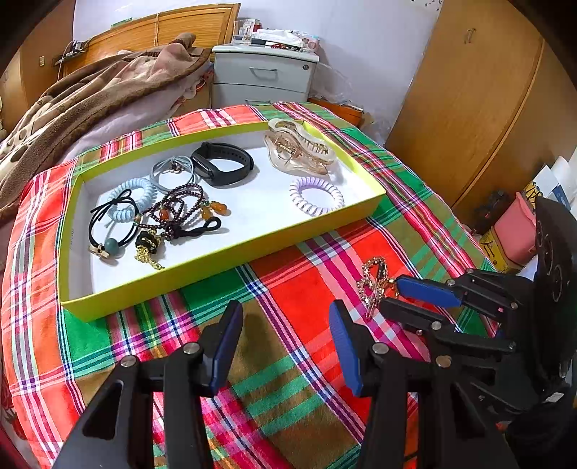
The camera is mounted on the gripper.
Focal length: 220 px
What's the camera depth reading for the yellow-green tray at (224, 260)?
It's 13.7 cm away.
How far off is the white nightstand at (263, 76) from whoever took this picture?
About 65.5 cm.
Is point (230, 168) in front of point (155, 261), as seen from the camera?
No
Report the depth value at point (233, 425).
9.8 cm from the camera.
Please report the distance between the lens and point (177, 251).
It's roughly 15.3 cm from the lens.
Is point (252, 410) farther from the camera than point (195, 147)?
No
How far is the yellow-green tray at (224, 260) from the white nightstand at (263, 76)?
My estimate is 83.9 cm.
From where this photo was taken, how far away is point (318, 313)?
About 14.8 cm.
